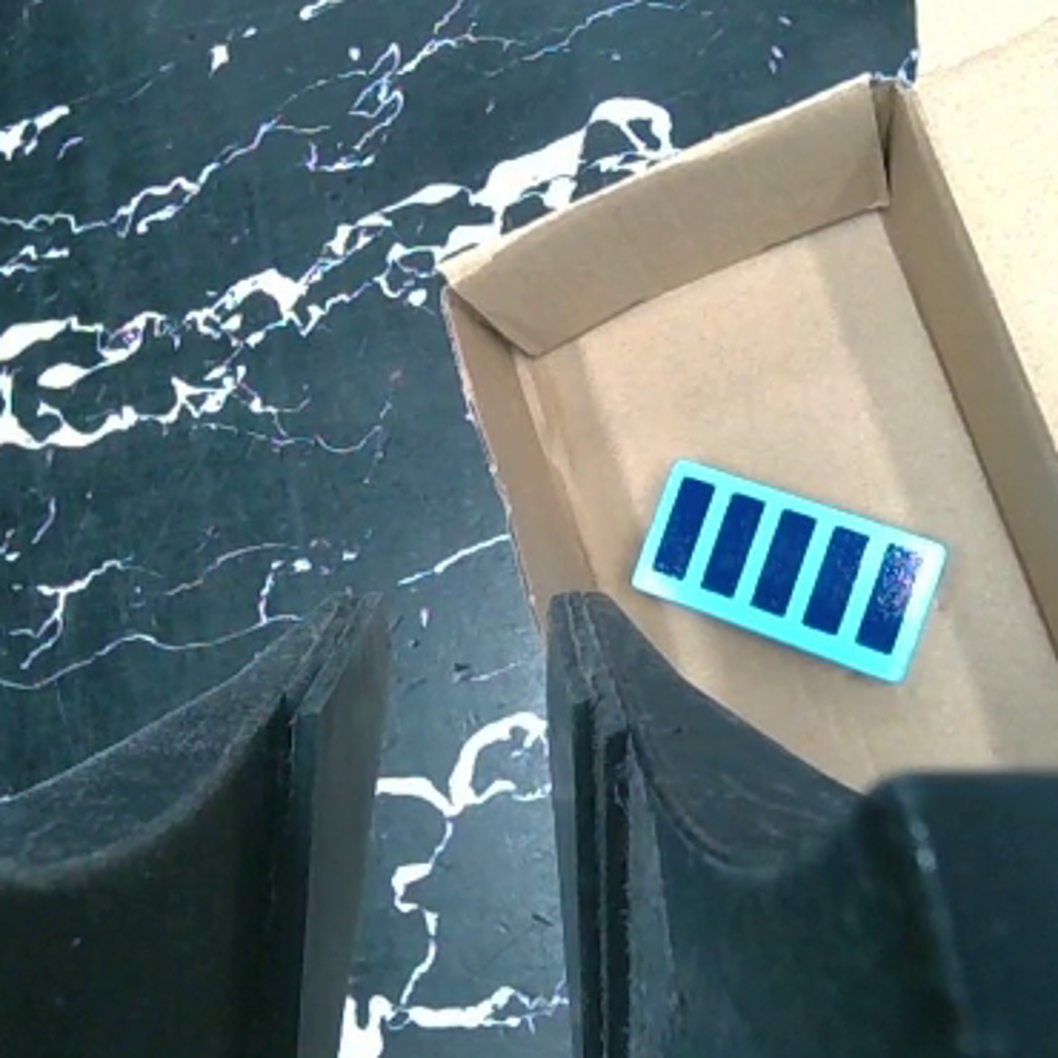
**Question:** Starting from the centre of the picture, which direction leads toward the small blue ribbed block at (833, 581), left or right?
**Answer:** right

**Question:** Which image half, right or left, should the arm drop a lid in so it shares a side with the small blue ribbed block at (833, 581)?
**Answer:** right

